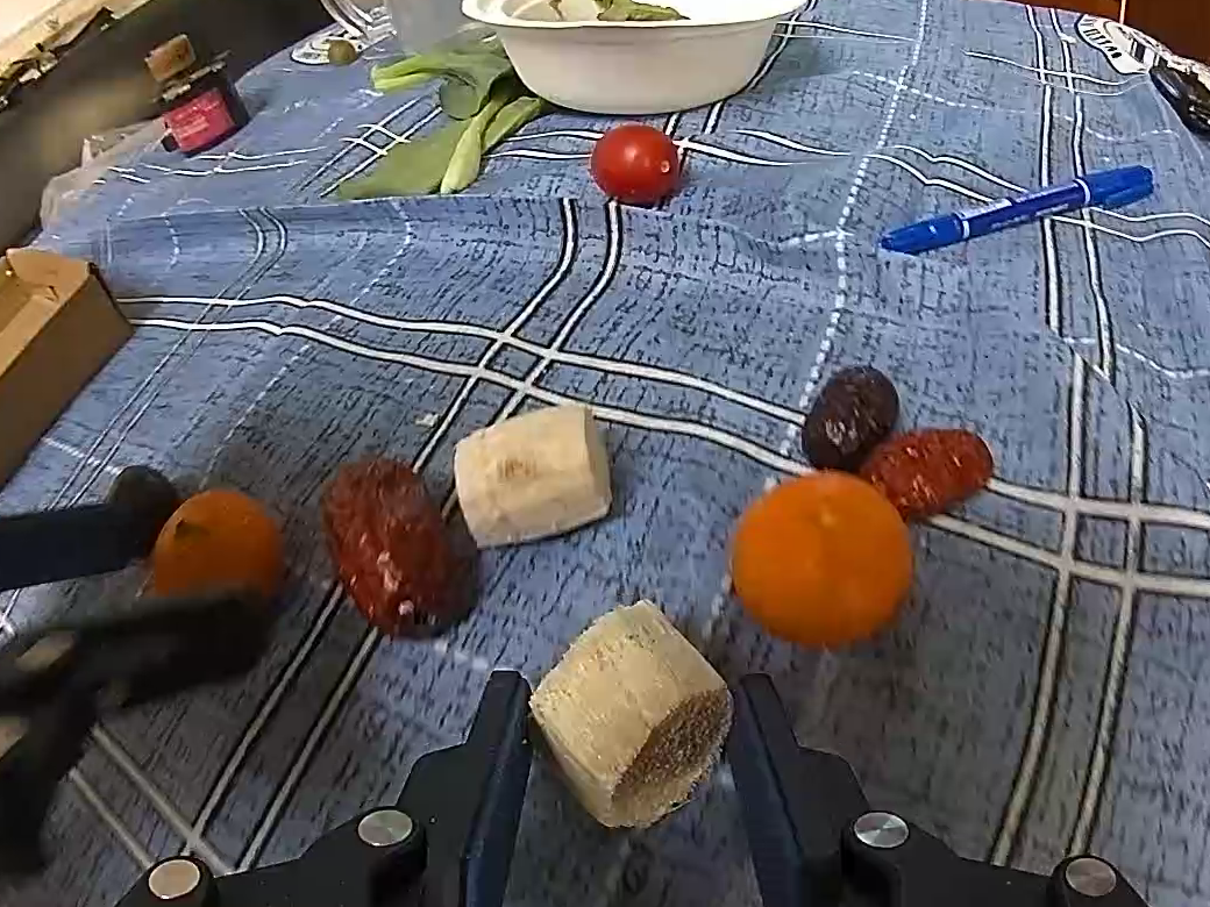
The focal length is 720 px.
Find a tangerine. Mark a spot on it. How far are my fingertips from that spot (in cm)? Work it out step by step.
Where the fingertips would meet: pixel (628, 702), depth ≈ 12.9 cm
Tangerine: pixel (818, 550), depth ≈ 12.0 cm
Ahead = object depth - fingertip depth = 12.0 - 12.9 = -0.9 cm
Right of the fingertips ≈ 3.3 cm
Down from the fingertips ≈ -2.9 cm
Total distance = sqrt(ahead^2 + right^2 + down^2) = sqrt((-0.9)^2 + 3.3^2 + (-2.9)^2) = 4.5 cm
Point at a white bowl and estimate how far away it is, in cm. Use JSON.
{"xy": [585, 63], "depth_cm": 24.5}
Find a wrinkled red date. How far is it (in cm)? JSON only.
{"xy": [404, 572], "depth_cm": 14.0}
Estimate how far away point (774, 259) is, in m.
0.194
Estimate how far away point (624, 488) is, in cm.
16.4
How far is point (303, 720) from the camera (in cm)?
14.3
